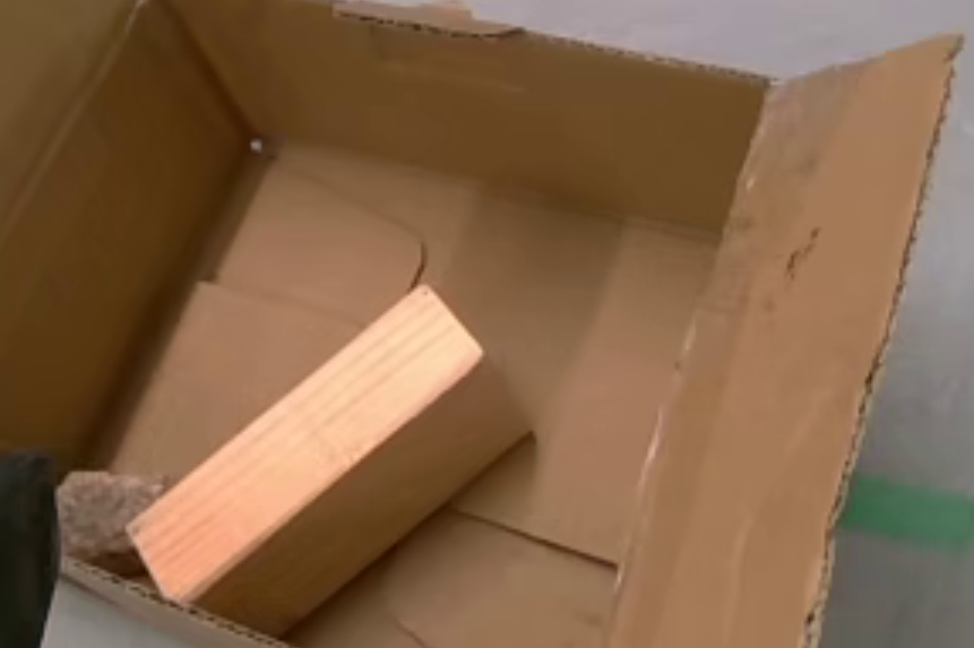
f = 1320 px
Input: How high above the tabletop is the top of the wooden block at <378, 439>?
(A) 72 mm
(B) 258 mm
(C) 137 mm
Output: A
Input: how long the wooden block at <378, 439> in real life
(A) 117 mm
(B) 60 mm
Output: A
